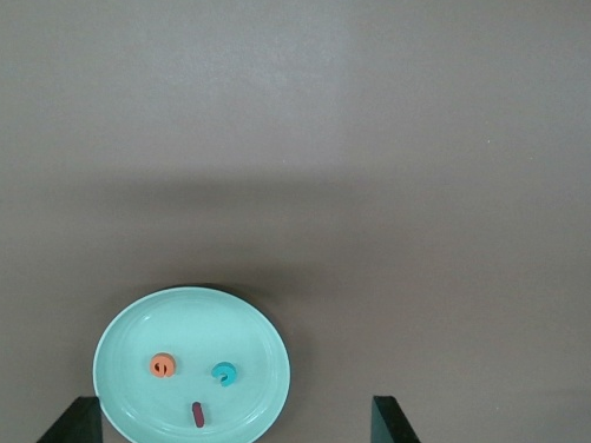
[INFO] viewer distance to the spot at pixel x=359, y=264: 47cm
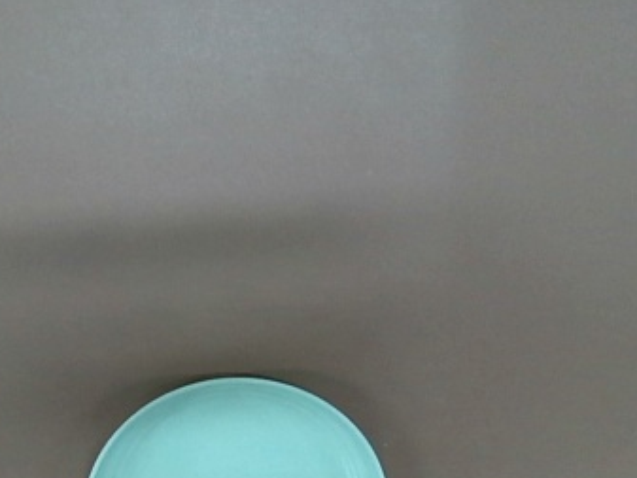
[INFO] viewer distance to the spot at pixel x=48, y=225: 43cm
